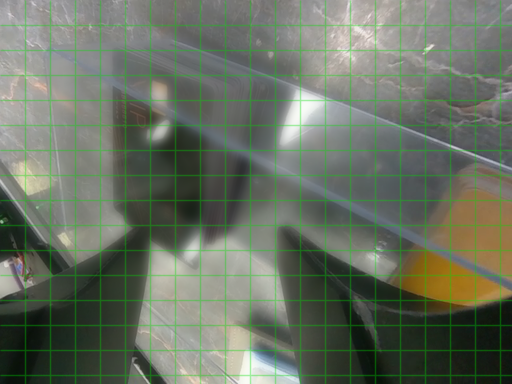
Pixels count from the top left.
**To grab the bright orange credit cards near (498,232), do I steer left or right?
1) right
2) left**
1) right

